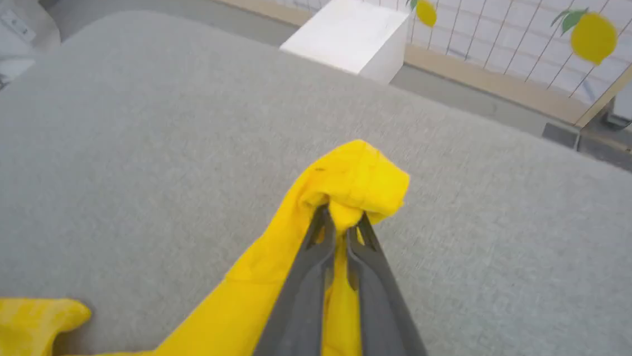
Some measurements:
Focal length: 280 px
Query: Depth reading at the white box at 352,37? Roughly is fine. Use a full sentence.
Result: The white box at 352,37 has a depth from the camera of 25 inches.
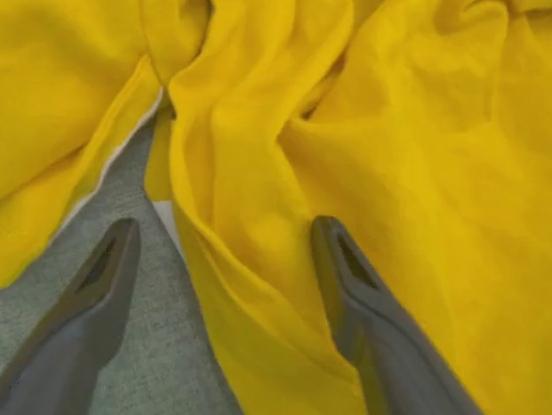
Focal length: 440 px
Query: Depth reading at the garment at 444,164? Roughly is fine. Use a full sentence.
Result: The garment at 444,164 has a depth from the camera of 6 inches.
